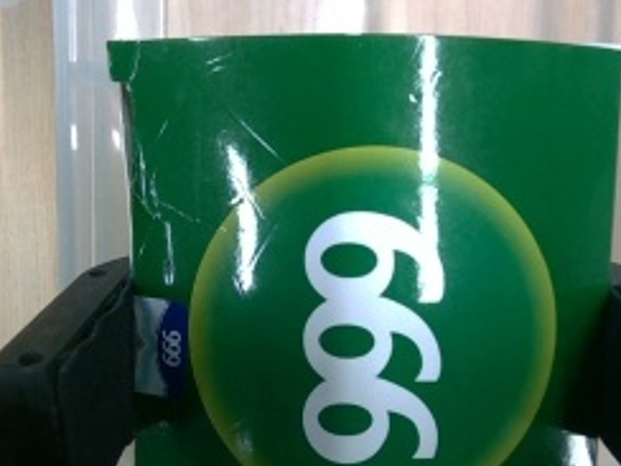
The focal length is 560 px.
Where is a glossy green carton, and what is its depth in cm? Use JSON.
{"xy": [370, 176], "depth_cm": 7.2}
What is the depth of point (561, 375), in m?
0.081
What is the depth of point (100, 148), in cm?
20.1
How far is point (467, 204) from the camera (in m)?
0.073
